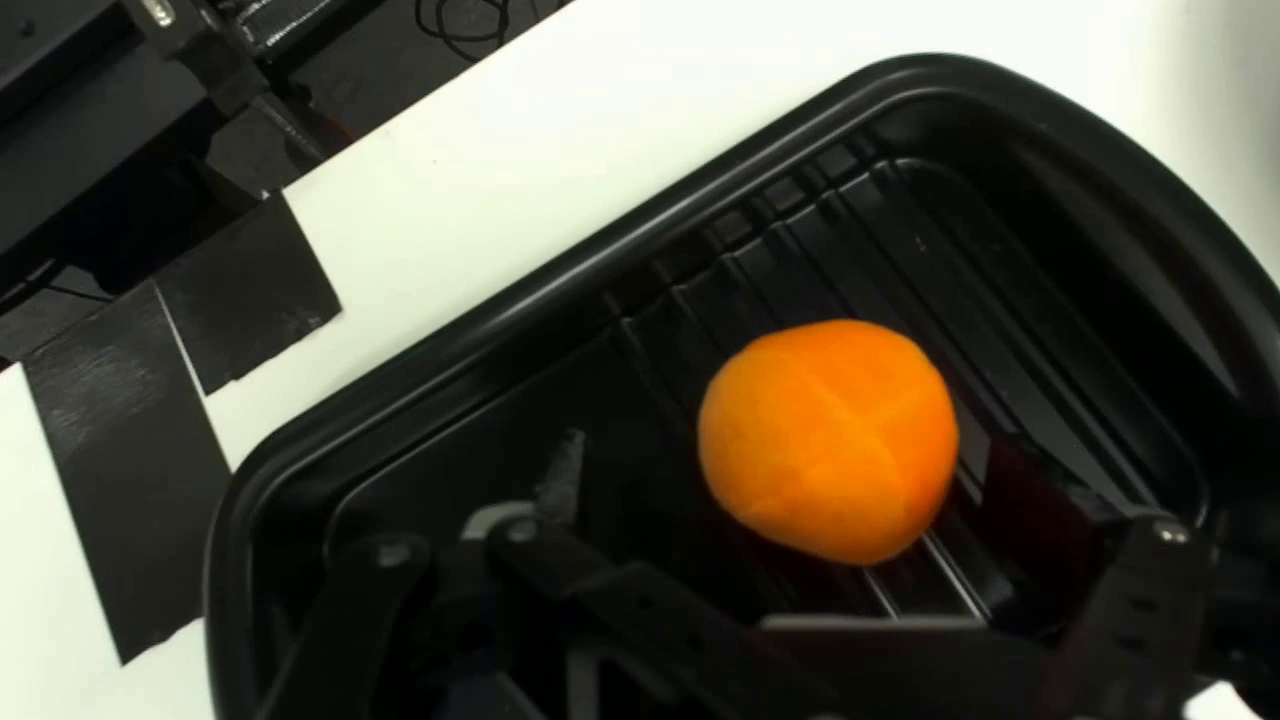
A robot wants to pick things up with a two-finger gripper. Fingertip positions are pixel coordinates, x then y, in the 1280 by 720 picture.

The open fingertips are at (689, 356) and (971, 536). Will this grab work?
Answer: Yes

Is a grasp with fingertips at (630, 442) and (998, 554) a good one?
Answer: Yes

